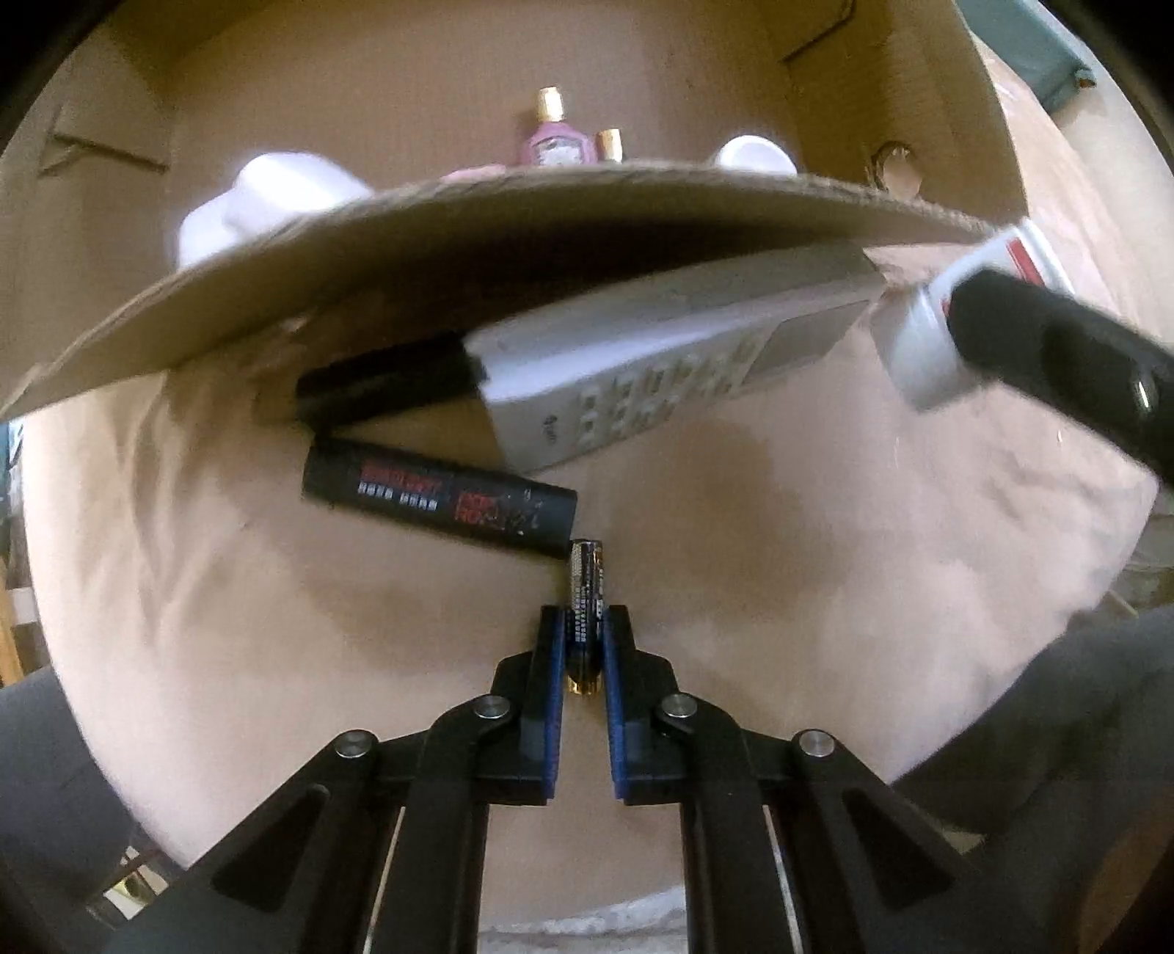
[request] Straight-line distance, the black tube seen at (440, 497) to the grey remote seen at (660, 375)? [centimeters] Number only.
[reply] 6.3
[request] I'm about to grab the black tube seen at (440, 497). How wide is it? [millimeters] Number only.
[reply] 19
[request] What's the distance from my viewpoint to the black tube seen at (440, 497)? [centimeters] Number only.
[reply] 11.3
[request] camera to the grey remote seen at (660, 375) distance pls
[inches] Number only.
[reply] 3.8
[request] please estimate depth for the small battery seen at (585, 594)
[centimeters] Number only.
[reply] 11.5
